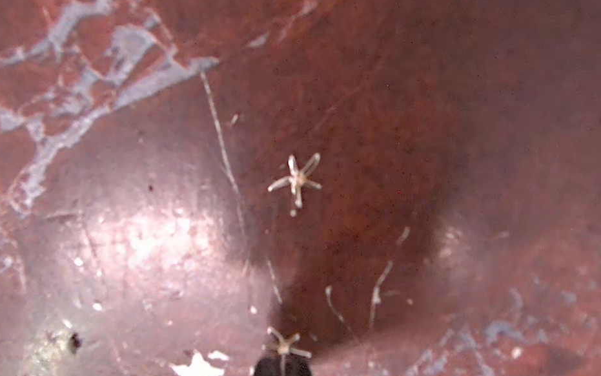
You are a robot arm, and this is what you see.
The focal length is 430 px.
Between the point at [225, 264] and the desk at [545, 76], which is further from where the shot was taken?
A. the desk at [545, 76]
B. the point at [225, 264]
B
Tell me if the point at [556, 220] is nearer to the camera than 20 cm.
A. Yes
B. No
A
Checking: how far is the point at [556, 220] from the desk at [545, 76]?
2.7 cm.
I need to know: is the point at [15, 375] nearer the camera than the point at [183, 83] is?
A. No
B. Yes
A
How much distance separates the camera from the point at [148, 210]?
A. 13.9 cm
B. 32.3 cm
C. 9.1 cm
D. 21.2 cm
C
What's the depth of the point at [545, 128] in this frame?
A. 2.0 cm
B. 7.7 cm
C. 15.4 cm
D. 3.9 cm
B
How far does the point at [246, 282] lie from the point of view of this shot?
A. 6.3 cm
B. 9.8 cm
C. 23.7 cm
D. 15.2 cm
B
What is the distance between the point at [15, 375] and the point at [225, 264], measured point to point?
A. 7.0 cm
B. 11.7 cm
C. 4.2 cm
D. 2.6 cm
A
